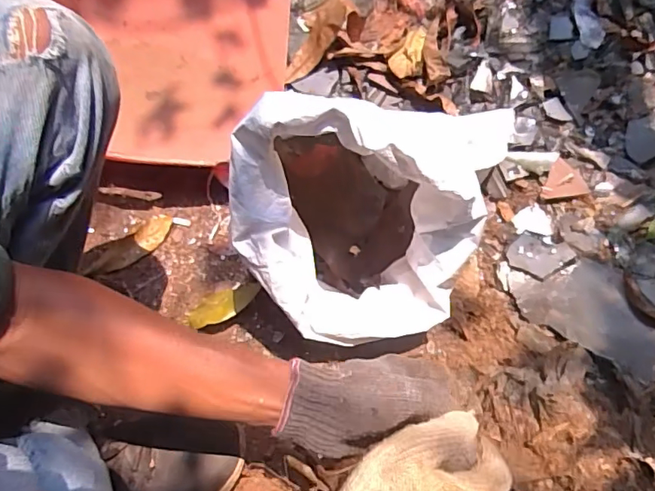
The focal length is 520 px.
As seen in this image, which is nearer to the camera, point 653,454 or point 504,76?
point 653,454

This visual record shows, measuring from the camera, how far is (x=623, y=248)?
64.6 centimetres

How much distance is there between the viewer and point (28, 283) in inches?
14.29

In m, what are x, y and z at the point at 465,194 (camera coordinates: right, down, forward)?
(0.123, -0.045, 0.468)

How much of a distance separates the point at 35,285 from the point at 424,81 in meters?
0.615

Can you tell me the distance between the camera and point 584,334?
1.953ft

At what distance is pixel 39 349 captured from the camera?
36.0cm

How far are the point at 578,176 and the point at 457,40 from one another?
278mm

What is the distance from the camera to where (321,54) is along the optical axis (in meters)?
0.793

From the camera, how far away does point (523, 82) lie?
0.764m

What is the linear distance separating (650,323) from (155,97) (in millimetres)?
723

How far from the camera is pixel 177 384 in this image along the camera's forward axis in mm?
380

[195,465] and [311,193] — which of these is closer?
[195,465]

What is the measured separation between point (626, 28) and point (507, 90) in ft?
0.641

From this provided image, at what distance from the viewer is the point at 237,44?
812 mm

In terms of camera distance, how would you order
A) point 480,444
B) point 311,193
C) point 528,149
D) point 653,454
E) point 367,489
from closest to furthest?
point 367,489, point 480,444, point 653,454, point 311,193, point 528,149

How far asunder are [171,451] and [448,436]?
0.912 feet

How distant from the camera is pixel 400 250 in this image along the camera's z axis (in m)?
0.666

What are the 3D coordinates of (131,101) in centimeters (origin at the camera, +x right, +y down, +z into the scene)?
(-29.7, -21.8, 79.2)

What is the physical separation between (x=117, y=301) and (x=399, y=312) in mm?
312

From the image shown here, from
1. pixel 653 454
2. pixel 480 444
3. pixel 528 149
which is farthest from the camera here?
pixel 528 149

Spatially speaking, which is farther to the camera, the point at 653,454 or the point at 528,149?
the point at 528,149

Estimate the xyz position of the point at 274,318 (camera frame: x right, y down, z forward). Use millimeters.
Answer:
(-70, 97, 692)
